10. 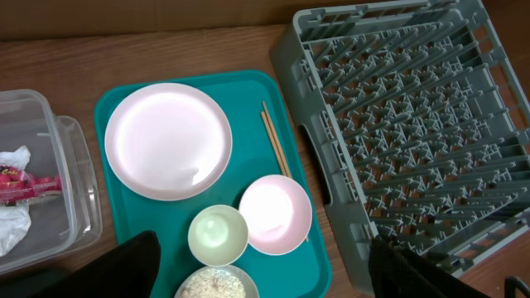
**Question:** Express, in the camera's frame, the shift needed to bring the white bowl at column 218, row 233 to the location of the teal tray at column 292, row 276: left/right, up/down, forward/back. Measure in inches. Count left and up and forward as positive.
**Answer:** [-4.2, -4.0, +3.8]

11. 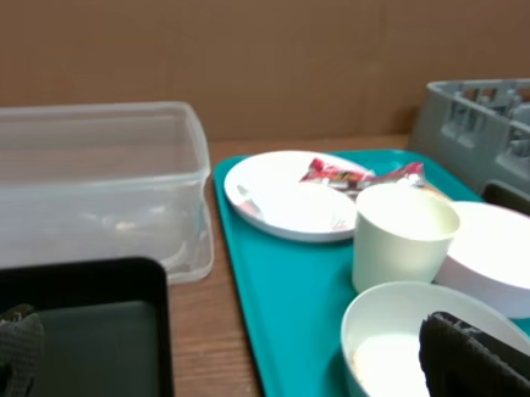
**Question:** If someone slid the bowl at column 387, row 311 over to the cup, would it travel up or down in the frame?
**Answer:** up

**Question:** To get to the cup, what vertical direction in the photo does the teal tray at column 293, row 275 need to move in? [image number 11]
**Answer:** up

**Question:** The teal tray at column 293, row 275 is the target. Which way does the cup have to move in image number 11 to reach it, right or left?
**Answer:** left

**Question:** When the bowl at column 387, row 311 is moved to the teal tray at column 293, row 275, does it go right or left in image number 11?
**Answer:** left

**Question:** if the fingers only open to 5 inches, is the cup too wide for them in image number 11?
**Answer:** no

